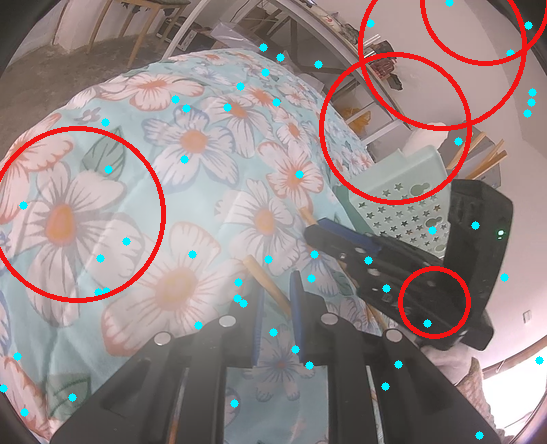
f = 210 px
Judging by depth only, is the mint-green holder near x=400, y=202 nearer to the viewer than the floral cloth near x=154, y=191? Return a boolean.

false

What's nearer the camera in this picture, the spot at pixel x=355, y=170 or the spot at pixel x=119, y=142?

the spot at pixel x=119, y=142

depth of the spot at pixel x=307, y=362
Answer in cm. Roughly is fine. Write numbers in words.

six centimetres

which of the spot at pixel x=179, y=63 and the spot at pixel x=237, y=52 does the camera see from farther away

the spot at pixel x=237, y=52

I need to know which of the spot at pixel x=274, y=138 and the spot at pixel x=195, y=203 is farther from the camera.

the spot at pixel x=274, y=138

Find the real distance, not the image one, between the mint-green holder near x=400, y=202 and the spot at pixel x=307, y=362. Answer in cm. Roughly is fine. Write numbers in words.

twenty-one centimetres

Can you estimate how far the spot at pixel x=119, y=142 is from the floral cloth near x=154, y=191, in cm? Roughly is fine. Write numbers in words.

three centimetres

